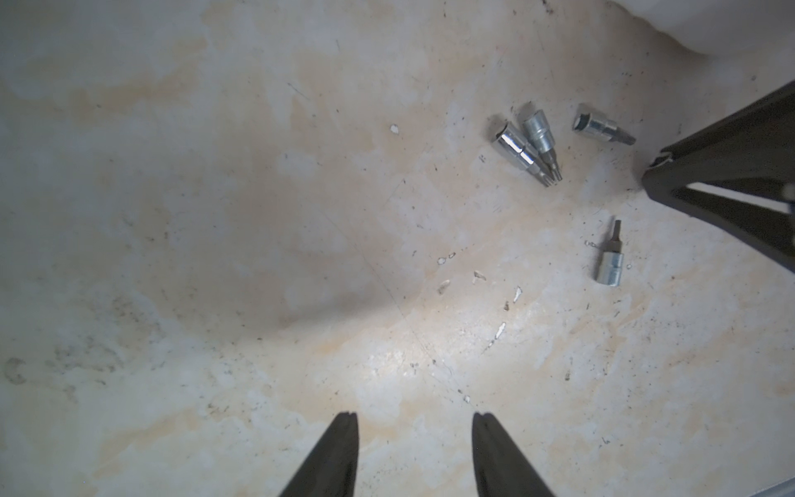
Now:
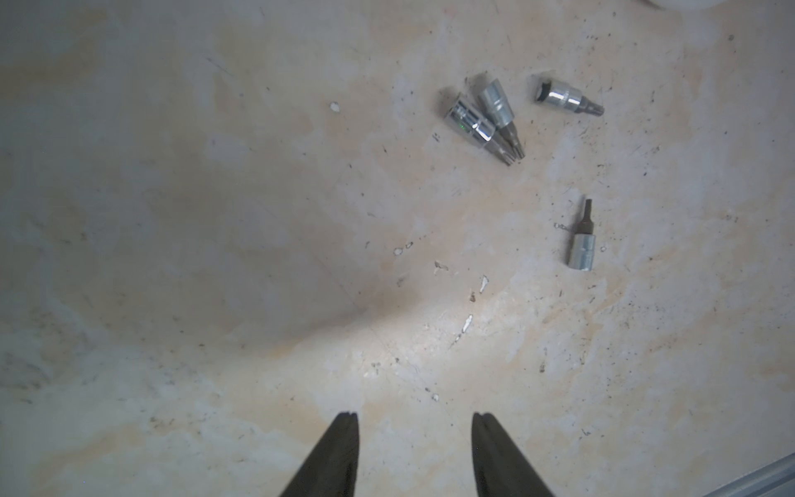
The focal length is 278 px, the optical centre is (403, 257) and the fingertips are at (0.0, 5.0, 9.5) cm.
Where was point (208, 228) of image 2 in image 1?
[275, 232]
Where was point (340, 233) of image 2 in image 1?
[390, 242]
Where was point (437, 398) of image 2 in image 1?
[468, 399]
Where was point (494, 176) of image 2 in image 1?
[532, 196]
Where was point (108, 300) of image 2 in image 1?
[181, 294]
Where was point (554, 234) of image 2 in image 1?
[585, 251]
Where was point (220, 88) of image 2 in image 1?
[296, 108]
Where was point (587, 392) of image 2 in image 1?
[609, 401]
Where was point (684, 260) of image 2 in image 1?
[704, 280]
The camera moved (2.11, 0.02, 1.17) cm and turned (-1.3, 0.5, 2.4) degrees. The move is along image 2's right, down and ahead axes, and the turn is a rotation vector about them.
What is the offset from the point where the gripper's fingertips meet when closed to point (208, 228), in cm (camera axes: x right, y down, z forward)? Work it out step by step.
Match in image 1: (275, 232)
Lens distortion: small
Without the rotation = (275, 232) rotated by (1.3, -0.5, -2.4) degrees = (271, 231)
Shift in x = 271 − 208 = 63 px
Pixels from centre = 271 − 403 = -132 px
Depth = (focal length × move right − pixels from centre × move ahead) / shift = (278 × 2.11 − (-132) × 1.17) / 63 = (586.58 − (-154.44)) / 63 = 741.02 / 63 = 11.8 cm
Right of the camera = (x − centre x) × depth / focal length = (208 − 403) × 11.8 / 278 = -8.3 cm
Down from the camera = (y − centre y) × depth / focal length = (228 − 257) × 11.8 / 278 = -1.2 cm
From the fingertips = (right, down, depth) − fingertips = (-8.3, -1.2, 11.8) − (0.0, 5.0, 9.5) = (-8.3, -6.2, 2.3) cm
Between the fingers? no
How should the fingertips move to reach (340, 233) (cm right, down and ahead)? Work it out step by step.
Match in image 1: (390, 242)
Lens distortion: small
Without the rotation = (390, 242) rotated by (1.3, -0.5, -2.4) degrees = (387, 236)
Shift in x = 387 − 340 = 47 px
Pixels from centre = 387 − 403 = -16 px
Depth = (focal length × move right − pixels from centre × move ahead) / shift = (278 × 2.11 − (-16) × 1.17) / 47 = (586.58 − (-18.72)) / 47 = 605.3 / 47 = 12.9 cm
Right of the camera = (x − centre x) × depth / focal length = (340 − 403) × 12.9 / 278 = -2.9 cm
Down from the camera = (y − centre y) × depth / focal length = (233 − 257) × 12.9 / 278 = -1.1 cm
From the fingertips = (right, down, depth) − fingertips = (-2.9, -1.1, 12.9) − (0.0, 5.0, 9.5) = (-2.9, -6.1, 3.4) cm
Between the fingers? no
